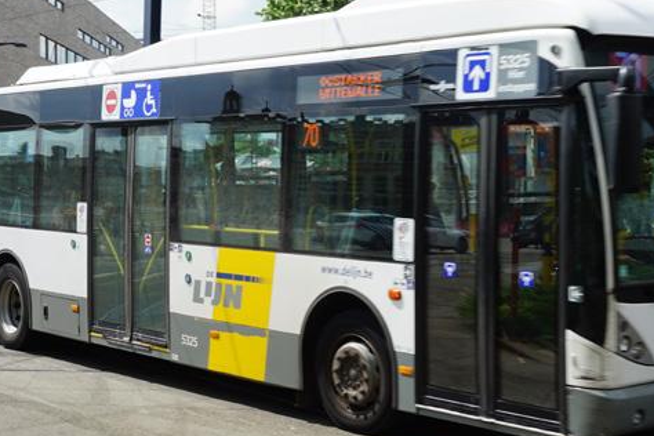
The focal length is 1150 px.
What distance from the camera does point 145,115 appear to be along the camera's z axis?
1085 centimetres

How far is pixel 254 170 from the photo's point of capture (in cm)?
950

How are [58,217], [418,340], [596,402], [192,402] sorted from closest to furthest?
1. [596,402]
2. [418,340]
3. [192,402]
4. [58,217]

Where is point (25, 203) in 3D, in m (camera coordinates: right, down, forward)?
(-3.31, -0.16, 12.73)

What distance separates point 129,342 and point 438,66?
4.64 meters

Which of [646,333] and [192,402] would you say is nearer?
[646,333]

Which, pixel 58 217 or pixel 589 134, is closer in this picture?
pixel 589 134

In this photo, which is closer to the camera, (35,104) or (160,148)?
(160,148)

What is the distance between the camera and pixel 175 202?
1040 centimetres

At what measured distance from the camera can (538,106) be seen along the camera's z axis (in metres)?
7.11

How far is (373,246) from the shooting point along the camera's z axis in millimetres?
8318

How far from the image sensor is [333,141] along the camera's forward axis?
873 centimetres

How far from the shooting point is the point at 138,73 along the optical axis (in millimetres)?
11124

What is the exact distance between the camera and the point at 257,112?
9.52 m

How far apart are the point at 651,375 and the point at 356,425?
2.51 meters

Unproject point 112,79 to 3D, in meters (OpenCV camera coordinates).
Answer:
(-2.13, -1.38, 11.45)

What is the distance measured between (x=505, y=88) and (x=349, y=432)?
2.98m

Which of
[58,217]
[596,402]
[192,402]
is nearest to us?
[596,402]

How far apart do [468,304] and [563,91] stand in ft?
5.10

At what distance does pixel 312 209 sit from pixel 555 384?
266cm

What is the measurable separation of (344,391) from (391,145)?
193 centimetres

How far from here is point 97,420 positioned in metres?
9.35

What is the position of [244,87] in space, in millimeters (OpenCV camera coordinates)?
(-692, -1102, 9674)
